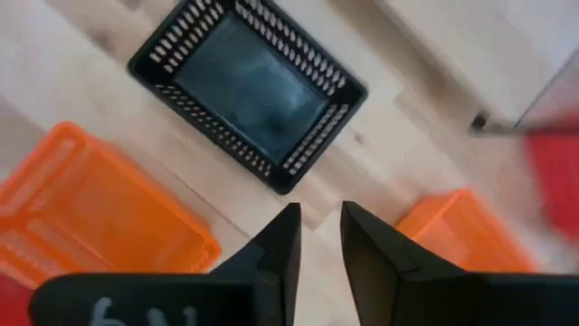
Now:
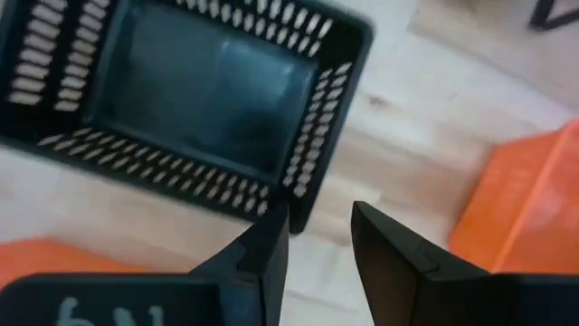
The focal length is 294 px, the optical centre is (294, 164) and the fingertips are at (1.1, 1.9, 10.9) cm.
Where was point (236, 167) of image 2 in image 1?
[255, 144]
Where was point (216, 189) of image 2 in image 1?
[242, 152]
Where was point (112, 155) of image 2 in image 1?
[188, 108]
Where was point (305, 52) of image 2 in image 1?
[326, 91]
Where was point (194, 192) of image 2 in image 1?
[231, 148]
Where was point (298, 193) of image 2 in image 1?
[292, 173]
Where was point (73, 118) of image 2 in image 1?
[169, 77]
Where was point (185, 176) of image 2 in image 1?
[226, 137]
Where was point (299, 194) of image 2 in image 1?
[292, 173]
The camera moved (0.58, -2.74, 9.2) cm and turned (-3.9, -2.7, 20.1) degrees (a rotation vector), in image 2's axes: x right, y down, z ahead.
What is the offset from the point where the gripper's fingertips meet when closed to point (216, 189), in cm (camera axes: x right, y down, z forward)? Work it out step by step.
Match in image 1: (242, 152)
Lens distortion: small
Without the rotation = (242, 152) rotated by (3.9, 2.7, -20.1) degrees = (251, 149)
Disparity in y = 149 - 189 = -40 px
Pixels from centre = 149 - 164 = -15 px
Depth = (focal length · move down - pixels from centre · move ahead) / disparity = (294 · (-2.74) - (-15) · 9.2) / (-40) = (-805.56 - (-138)) / (-40) = -667.56 / (-40) = 16.7 cm
Right of the camera = (x - centre x) · depth / focal length = (216 - 294) · 16.7 / 294 = -4.4 cm
Down from the camera = (y - centre y) · depth / focal length = (189 - 164) · 16.7 / 294 = 1.4 cm
From the fingertips = (right, down, depth) - fingertips = (-4.4, 1.4, 16.7) - (1.1, 1.9, 10.9) = (-5.5, -0.5, 5.8) cm
Would closing now pinch that exact spot? no
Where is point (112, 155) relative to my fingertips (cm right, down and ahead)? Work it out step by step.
Match in image 1: (188, 108)
Lens distortion: small
Without the rotation = (188, 108) rotated by (3.9, 2.7, -20.1) degrees = (186, 126)
Disparity in x = 186 - 112 = 74 px
Pixels from centre = 186 - 294 = -108 px
Depth = (focal length · move right - pixels from centre · move ahead) / disparity = (294 · 0.58 - (-108) · 9.2) / 74 = (170.52 - (-993.6)) / 74 = 1164.12 / 74 = 15.7 cm
Right of the camera = (x - centre x) · depth / focal length = (112 - 294) · 15.7 / 294 = -9.7 cm
Down from the camera = (y - centre y) · depth / focal length = (155 - 164) · 15.7 / 294 = -0.5 cm
From the fingertips = (right, down, depth) - fingertips = (-9.7, -0.5, 15.7) - (1.1, 1.9, 10.9) = (-10.8, -2.4, 4.8) cm
Would closing now pinch that exact spot? no
